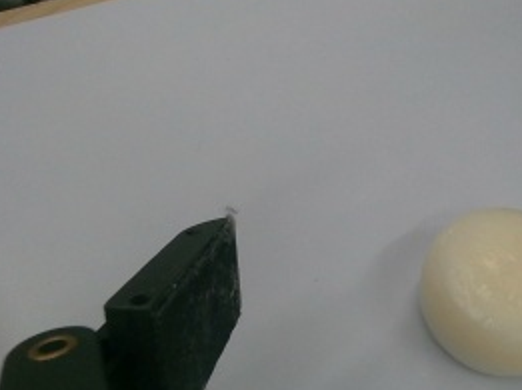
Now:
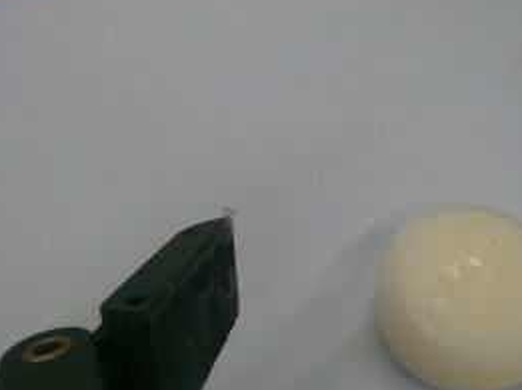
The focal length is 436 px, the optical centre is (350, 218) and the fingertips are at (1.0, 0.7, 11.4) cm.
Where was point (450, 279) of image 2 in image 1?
[491, 271]
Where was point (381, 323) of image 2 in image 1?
[425, 311]
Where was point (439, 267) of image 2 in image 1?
[480, 260]
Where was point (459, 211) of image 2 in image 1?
[496, 213]
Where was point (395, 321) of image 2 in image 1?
[442, 306]
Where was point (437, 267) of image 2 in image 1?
[479, 260]
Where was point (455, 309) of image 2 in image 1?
[496, 296]
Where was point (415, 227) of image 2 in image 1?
[457, 226]
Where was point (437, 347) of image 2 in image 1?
[482, 328]
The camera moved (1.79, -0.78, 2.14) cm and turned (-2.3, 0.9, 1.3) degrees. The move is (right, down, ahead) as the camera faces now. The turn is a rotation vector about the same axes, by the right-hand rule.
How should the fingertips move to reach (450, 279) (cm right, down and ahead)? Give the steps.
In image 1: (491, 271)
Lens distortion: small
Without the rotation = (491, 271) rotated by (2.3, -0.9, -1.3) degrees = (484, 250)
Disparity in x = 484 - 450 = 34 px
Pixels from centre = 484 - 350 = 134 px
Depth = (focal length · move right - pixels from centre · move ahead) / disparity = (436 · 1.79 - 134 · 2.14) / 34 = (780.44 - 286.76) / 34 = 493.68 / 34 = 14.5 cm
Right of the camera = (x - centre x) · depth / focal length = (450 - 350) · 14.5 / 436 = 3.3 cm
Down from the camera = (y - centre y) · depth / focal length = (279 - 218) · 14.5 / 436 = 2.0 cm
Offset = (right, down, depth) - fingertips = (3.3, 2.0, 14.5) - (1.0, 0.7, 11.4) = (2.3, 1.3, 3.1) cm
Is that point where the fingertips would close? no
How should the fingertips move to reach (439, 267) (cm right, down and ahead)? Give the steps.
In image 1: (480, 260)
Lens distortion: small
Without the rotation = (480, 260) rotated by (2.3, -0.9, -1.3) degrees = (473, 239)
Disparity in x = 473 - 439 = 34 px
Pixels from centre = 473 - 350 = 123 px
Depth = (focal length · move right - pixels from centre · move ahead) / disparity = (436 · 1.79 - 123 · 2.14) / 34 = (780.44 - 263.22) / 34 = 517.22 / 34 = 15.2 cm
Right of the camera = (x - centre x) · depth / focal length = (439 - 350) · 15.2 / 436 = 3.1 cm
Down from the camera = (y - centre y) · depth / focal length = (267 - 218) · 15.2 / 436 = 1.7 cm
Offset = (right, down, depth) - fingertips = (3.1, 1.7, 15.2) - (1.0, 0.7, 11.4) = (2.1, 1.0, 3.8) cm
Is that point where the fingertips would close? no
